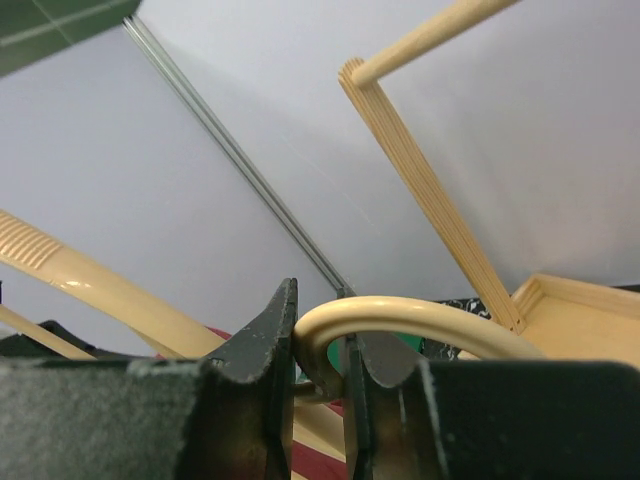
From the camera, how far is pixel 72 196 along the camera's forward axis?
75.8cm

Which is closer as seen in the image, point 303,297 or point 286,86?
point 286,86

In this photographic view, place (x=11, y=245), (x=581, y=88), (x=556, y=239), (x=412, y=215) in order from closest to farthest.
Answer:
1. (x=11, y=245)
2. (x=581, y=88)
3. (x=556, y=239)
4. (x=412, y=215)

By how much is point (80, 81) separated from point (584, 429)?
99.6 cm

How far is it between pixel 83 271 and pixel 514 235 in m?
0.755

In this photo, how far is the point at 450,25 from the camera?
37.6 centimetres

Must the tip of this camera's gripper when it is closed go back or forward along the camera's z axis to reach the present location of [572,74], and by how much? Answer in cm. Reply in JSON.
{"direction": "forward", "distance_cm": 37.6}

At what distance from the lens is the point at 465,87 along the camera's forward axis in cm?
60.8

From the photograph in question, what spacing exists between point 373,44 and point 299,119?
0.233m

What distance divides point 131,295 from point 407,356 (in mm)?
95

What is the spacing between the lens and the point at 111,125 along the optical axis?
82.4 cm

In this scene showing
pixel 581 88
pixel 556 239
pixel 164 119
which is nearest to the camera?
pixel 581 88

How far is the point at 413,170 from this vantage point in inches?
23.92

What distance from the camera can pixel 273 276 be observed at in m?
1.003

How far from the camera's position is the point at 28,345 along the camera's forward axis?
0.825 feet

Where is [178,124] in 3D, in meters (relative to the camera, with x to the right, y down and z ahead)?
(-0.338, -0.278, 0.906)

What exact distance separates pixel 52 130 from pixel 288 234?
1.844 ft

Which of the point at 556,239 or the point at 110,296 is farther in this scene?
the point at 556,239

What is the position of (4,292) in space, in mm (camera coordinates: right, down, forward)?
(-550, 83, 666)

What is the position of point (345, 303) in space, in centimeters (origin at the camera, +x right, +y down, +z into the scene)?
(0.5, 1.3, 8.9)

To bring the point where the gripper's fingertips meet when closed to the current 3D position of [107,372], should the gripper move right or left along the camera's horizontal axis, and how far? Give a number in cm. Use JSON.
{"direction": "left", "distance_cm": 1.7}

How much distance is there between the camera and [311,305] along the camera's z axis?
1.062 metres

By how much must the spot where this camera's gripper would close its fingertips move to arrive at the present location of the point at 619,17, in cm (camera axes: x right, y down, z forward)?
(35.6, -29.1, 31.7)

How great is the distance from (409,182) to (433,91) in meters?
0.162

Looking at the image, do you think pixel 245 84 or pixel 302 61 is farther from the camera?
pixel 245 84

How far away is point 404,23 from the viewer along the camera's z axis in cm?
58.8

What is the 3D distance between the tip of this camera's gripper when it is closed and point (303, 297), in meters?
0.911
